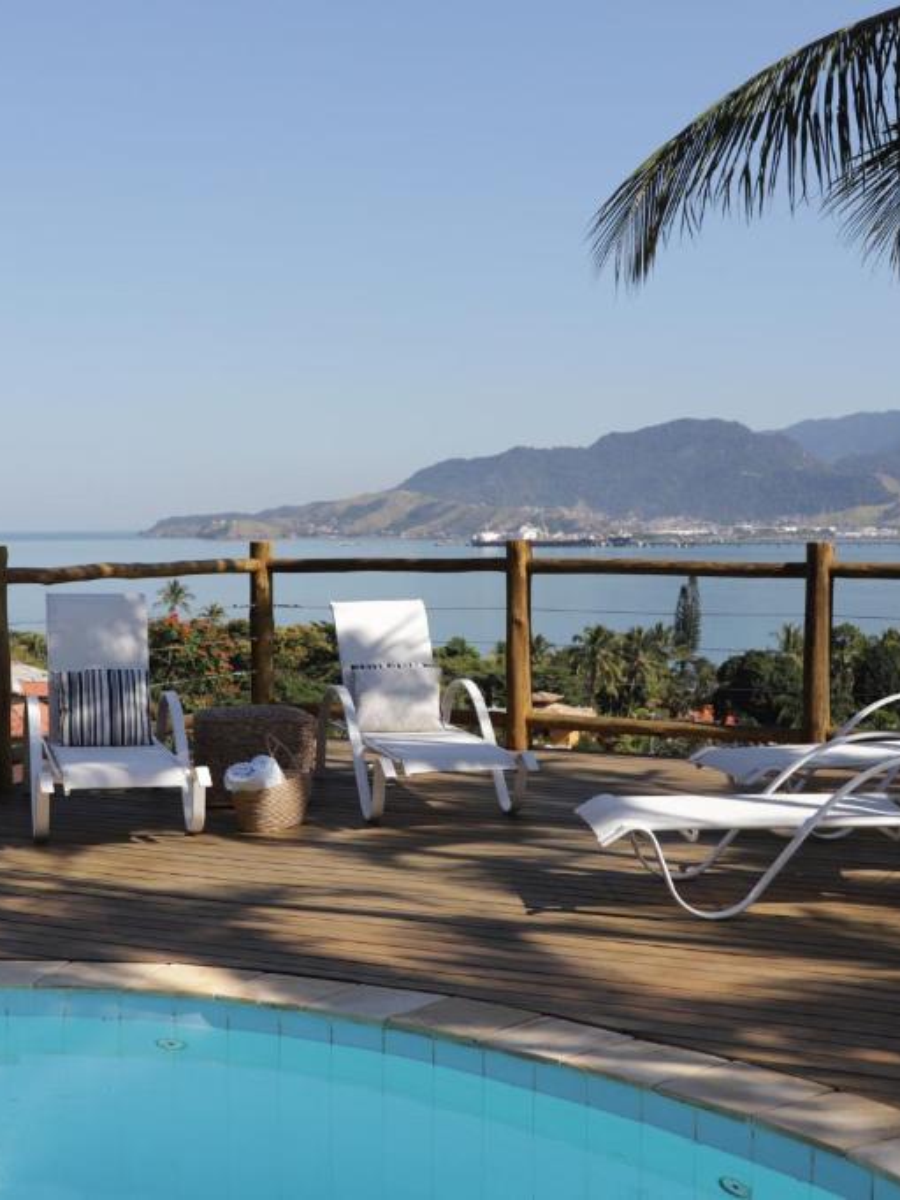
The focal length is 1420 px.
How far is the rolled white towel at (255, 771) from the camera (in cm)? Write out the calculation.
Edge pixels: (224, 786), (281, 767)
True size ≈ 23.7 cm
Size in the image = sqrt((281 - 224)^2 + (786 - 767)^2) = 60 px
Depth = focal length * true size / size in the image = 1420 * 23.7 / 60 = 560.9 cm
